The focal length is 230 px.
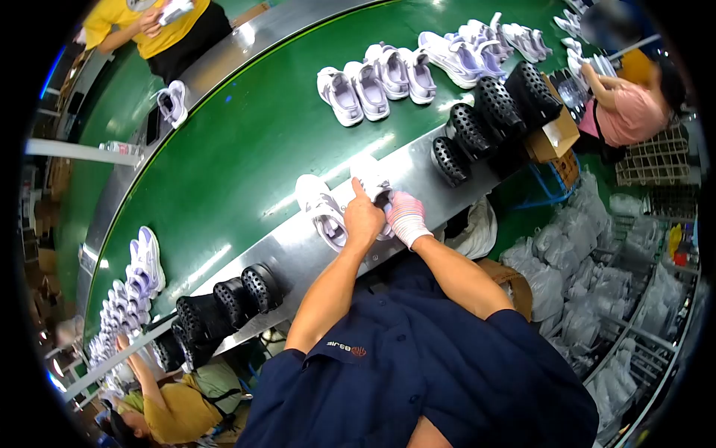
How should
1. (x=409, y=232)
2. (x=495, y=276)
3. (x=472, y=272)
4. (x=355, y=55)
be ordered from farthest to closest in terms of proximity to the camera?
(x=495, y=276)
(x=355, y=55)
(x=409, y=232)
(x=472, y=272)

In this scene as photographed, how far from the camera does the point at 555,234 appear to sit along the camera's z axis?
112.1 centimetres

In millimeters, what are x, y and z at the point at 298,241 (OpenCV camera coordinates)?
(-187, 40, 604)

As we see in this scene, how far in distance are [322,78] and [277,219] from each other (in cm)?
43.8

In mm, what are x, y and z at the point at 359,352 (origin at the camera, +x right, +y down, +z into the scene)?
(-8, 150, 244)

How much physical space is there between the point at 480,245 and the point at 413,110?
2.901ft

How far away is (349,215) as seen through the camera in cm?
47.9

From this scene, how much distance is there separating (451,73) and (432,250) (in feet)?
1.88

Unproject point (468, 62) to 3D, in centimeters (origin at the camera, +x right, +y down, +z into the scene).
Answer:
(32.8, -52.7, 53.9)

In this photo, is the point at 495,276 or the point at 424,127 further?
the point at 495,276

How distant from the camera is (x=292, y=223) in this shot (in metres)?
0.61

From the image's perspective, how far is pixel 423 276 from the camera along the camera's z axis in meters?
0.55

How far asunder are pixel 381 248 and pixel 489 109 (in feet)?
1.52

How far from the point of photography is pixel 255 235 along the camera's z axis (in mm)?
626

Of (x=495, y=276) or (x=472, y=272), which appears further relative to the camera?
(x=495, y=276)

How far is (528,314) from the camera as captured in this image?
0.97 meters

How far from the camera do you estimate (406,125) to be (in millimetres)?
632

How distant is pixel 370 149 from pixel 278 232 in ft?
1.14

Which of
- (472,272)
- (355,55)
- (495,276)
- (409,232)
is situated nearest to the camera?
(472,272)

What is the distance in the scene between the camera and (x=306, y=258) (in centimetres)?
60.7

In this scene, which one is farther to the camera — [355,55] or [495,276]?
[495,276]

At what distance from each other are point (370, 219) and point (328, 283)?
15.7 cm

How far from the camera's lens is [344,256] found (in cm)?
40.7
